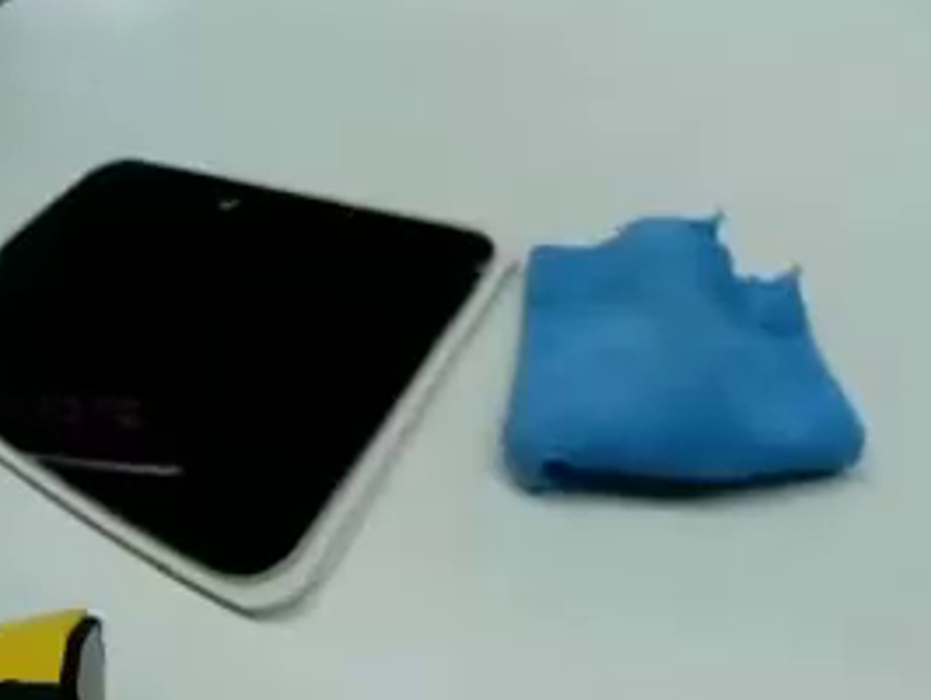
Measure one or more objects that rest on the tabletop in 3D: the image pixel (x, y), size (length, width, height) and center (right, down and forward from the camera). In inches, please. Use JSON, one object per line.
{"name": "blue cloth", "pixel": [649, 358], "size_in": [3.9, 3.7, 1.0], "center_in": [2.5, 0.1, 8.7]}

